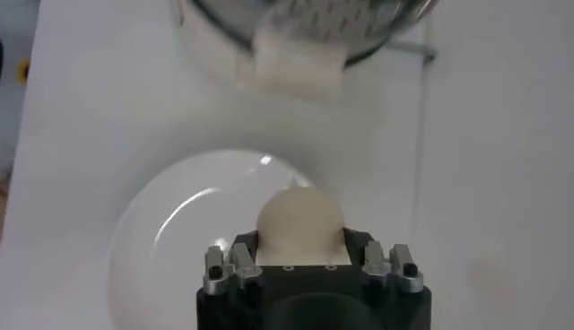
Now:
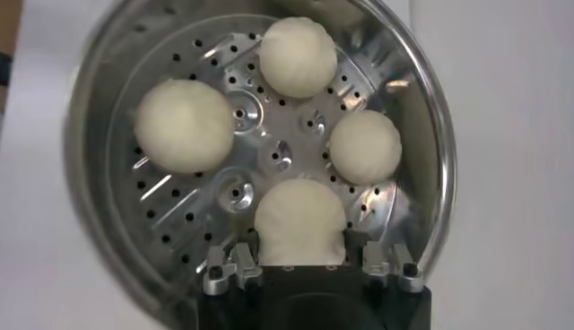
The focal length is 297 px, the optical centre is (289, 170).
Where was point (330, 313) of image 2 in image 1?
on the gripper
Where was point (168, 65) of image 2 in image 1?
out of view
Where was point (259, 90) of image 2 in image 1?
out of view
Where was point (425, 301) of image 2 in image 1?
on the gripper
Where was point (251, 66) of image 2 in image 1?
out of view
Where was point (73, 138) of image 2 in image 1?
out of view
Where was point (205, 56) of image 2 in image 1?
out of view
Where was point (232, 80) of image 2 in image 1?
out of view
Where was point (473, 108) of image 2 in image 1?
out of view
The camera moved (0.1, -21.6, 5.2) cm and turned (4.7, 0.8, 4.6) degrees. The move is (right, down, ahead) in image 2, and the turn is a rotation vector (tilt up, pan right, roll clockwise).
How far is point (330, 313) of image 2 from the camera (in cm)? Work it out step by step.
Match in image 1: it moves with the camera, so can't triangulate
Depth by eye ≈ 13.1 cm
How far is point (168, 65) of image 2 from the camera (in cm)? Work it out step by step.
Match in image 1: out of view, so can't triangulate
Depth by eye ≈ 25.8 cm
